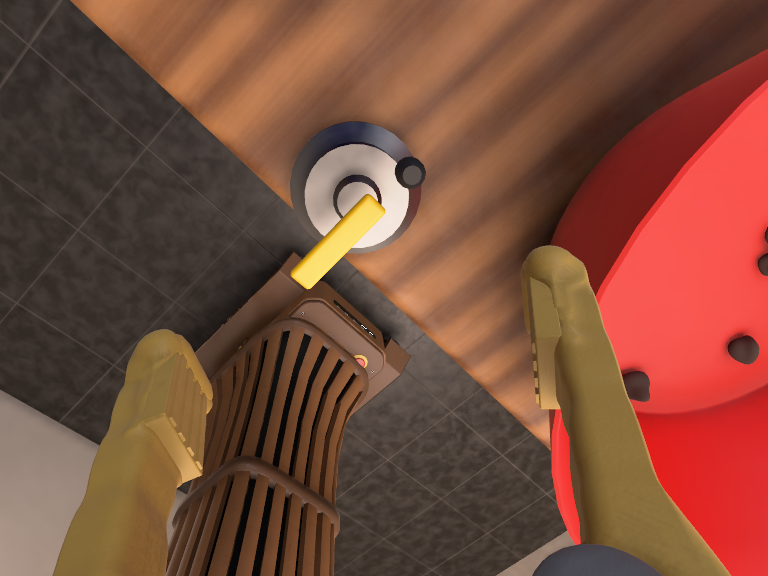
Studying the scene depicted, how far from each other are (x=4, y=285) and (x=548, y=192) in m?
1.43

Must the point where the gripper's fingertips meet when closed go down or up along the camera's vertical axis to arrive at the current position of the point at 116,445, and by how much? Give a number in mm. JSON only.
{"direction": "down", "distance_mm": 23}

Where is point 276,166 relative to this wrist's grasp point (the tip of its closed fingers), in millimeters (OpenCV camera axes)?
(-72, -103, 188)

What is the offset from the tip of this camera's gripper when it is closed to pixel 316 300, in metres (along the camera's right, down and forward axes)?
(-0.159, 0.019, 0.930)

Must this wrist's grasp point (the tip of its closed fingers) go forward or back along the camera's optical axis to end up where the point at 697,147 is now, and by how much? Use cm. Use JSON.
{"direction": "forward", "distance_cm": 3.9}

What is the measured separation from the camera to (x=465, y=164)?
33.3cm

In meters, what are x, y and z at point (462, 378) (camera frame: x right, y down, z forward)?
(0.261, 0.301, 1.432)

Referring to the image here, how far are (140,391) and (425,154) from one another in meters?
0.27

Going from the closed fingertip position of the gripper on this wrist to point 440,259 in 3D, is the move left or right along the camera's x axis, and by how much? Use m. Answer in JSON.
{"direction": "right", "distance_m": 0.056}

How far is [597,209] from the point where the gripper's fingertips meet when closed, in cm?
19.3

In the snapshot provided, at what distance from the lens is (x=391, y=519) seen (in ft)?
5.53

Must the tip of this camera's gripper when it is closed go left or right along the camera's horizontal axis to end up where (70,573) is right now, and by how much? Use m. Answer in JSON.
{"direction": "left", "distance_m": 0.043}

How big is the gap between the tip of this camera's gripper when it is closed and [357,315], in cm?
105.4

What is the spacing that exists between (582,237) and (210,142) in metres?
1.03

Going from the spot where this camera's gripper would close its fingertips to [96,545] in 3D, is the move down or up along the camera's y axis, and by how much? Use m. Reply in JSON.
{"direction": "down", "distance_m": 0.032}

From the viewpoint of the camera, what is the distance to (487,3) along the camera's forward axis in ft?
0.95

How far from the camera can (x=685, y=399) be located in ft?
1.44

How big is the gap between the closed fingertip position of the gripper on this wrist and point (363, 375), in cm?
102.2

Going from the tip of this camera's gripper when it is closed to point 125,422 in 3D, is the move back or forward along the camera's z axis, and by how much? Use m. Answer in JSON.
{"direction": "back", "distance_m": 0.032}

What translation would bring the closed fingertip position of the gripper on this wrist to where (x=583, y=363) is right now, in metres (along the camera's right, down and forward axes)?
(0.048, 0.003, -0.049)
